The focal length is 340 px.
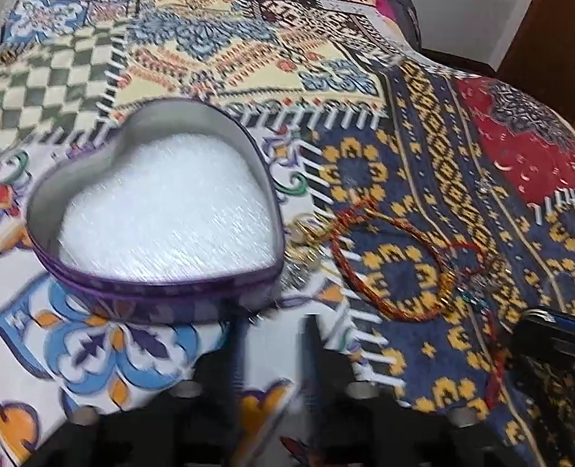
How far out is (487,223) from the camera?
0.197 meters

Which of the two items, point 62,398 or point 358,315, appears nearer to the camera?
point 62,398

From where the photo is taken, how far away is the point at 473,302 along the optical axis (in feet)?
0.510

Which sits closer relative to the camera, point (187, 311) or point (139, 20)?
point (187, 311)

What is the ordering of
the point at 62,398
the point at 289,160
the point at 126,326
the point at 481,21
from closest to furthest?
the point at 62,398 → the point at 126,326 → the point at 289,160 → the point at 481,21

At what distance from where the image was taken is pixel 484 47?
5.385 ft

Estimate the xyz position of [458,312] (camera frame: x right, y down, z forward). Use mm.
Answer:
(85, 39, 149)

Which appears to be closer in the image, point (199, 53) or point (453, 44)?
point (199, 53)

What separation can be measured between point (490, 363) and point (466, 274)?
5.1 centimetres

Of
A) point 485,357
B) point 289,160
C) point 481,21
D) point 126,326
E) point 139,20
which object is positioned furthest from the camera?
point 481,21

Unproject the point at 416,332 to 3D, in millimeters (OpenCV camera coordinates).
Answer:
(58, 44, 138)

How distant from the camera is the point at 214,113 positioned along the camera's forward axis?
0.147m

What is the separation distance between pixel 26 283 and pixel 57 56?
159 mm

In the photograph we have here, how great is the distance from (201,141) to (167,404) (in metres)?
0.113

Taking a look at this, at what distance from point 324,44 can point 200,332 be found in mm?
243

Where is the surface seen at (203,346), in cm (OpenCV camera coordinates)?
(-3.1, 4.2, 11.7)

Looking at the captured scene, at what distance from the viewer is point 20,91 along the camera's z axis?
0.496 ft

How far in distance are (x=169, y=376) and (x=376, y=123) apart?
18.0 cm

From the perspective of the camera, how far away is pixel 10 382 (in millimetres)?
86

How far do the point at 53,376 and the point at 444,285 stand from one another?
0.179 m

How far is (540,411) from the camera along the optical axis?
11.5cm

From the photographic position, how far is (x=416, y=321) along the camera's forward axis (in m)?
0.141

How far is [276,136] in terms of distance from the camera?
7.25 inches
